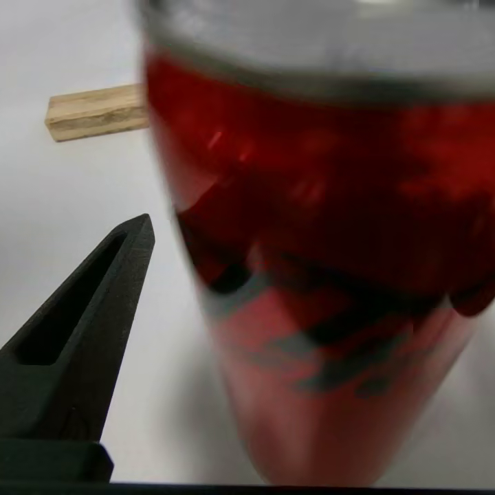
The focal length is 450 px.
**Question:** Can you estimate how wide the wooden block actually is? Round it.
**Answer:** Around 3 centimetres

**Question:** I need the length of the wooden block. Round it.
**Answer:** Around 6 centimetres

